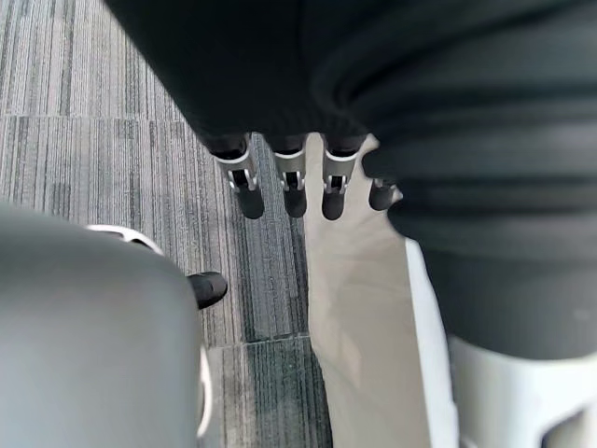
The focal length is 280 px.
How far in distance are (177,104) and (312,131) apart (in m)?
0.039

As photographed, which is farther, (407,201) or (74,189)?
(74,189)

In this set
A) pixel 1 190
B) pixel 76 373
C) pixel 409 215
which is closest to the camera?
pixel 409 215

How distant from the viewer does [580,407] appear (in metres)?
0.065

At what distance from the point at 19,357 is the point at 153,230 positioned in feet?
1.722

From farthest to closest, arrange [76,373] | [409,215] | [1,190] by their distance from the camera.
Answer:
[1,190], [76,373], [409,215]

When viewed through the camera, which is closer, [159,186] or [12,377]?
[12,377]

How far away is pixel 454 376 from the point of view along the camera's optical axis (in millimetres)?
71

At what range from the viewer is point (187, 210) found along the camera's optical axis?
0.580 metres

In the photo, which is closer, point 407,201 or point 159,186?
point 407,201

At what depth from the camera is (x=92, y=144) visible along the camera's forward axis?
57.3cm

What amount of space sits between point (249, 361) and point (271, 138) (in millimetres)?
533

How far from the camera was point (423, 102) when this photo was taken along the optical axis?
5.0cm

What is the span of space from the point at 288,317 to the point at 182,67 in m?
0.564

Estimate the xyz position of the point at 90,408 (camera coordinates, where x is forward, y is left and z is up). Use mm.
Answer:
(92, 70, -57)

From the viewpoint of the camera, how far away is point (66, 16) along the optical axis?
0.615m

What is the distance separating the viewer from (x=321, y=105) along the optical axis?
0.240ft

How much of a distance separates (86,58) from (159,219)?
396mm

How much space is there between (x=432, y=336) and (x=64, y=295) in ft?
0.463

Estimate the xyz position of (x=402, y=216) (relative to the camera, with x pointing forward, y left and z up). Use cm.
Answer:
(6.3, -2.2, 0.4)

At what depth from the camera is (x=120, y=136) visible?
0.585 m

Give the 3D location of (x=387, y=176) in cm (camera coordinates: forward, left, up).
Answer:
(6.4, -1.9, 1.3)

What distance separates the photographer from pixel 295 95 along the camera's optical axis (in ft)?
0.235
